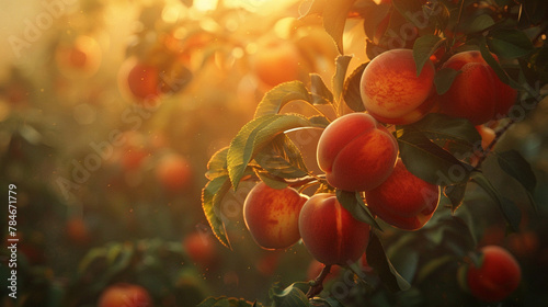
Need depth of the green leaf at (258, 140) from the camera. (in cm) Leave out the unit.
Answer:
63.7
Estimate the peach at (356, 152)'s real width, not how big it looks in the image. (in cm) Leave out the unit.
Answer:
6.7
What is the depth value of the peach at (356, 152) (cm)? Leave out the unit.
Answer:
62.7
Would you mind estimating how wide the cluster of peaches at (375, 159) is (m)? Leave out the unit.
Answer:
0.250
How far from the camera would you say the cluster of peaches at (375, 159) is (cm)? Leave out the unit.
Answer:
62.2
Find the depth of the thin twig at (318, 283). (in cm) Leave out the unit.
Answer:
72.6
